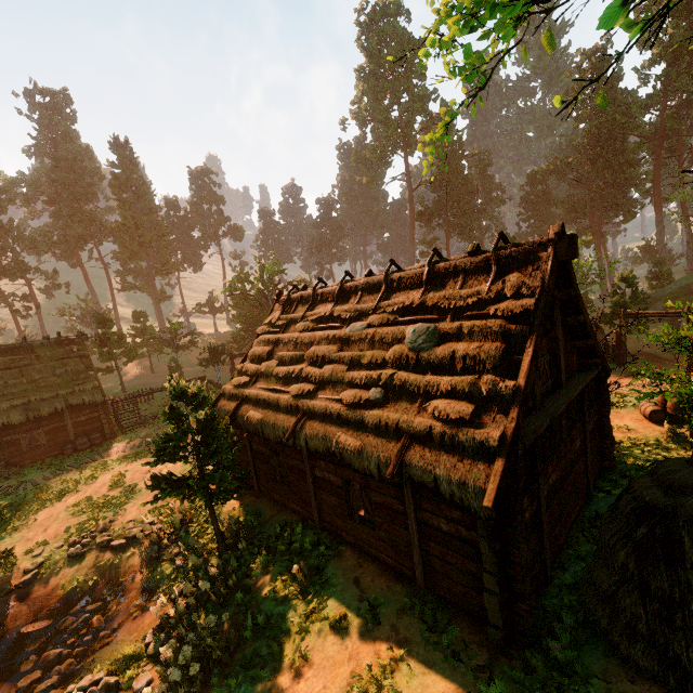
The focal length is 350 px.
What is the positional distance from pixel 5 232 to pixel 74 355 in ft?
120

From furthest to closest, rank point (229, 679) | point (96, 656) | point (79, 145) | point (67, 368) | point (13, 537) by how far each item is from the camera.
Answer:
point (79, 145) → point (67, 368) → point (13, 537) → point (96, 656) → point (229, 679)

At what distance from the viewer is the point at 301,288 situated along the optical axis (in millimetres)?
15500

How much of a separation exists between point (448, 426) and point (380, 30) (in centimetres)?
6981

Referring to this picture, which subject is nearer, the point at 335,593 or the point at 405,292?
the point at 335,593

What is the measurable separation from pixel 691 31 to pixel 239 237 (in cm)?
6726

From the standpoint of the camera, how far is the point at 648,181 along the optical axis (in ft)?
166

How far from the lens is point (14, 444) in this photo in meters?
21.8

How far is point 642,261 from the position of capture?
194 ft

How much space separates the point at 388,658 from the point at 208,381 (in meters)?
29.3

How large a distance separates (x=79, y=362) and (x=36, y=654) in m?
20.3

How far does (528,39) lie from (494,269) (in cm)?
10306

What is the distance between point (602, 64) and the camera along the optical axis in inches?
1951

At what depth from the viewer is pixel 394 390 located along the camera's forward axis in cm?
888

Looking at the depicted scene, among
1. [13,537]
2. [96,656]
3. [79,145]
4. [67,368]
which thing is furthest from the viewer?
[79,145]

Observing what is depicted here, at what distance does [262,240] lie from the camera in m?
71.6

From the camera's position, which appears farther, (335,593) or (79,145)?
(79,145)

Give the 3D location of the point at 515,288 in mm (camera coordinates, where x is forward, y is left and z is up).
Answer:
(8070, -3947, 1349)

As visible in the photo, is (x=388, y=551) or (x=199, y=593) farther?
(x=199, y=593)

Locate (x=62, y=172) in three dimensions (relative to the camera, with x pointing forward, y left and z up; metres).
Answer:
(51.97, 42.63, 26.07)

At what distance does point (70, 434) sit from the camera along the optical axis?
2364 centimetres

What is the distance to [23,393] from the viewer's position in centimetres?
2264

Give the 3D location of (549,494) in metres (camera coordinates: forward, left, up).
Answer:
(8.33, -4.88, -3.55)
